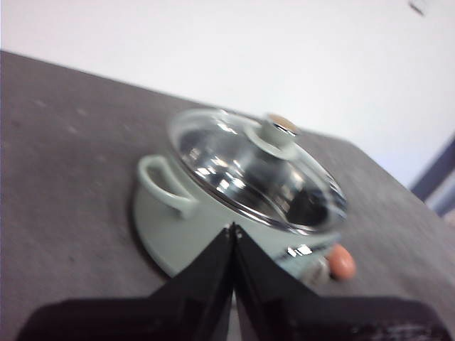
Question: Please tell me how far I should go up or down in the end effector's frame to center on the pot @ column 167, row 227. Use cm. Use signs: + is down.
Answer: 9.5

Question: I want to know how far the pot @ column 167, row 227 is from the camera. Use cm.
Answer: 32.4

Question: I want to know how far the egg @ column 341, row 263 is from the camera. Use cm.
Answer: 48.9

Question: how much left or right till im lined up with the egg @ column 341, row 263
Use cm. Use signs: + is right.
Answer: 16.4

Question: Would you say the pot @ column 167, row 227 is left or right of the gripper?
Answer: left

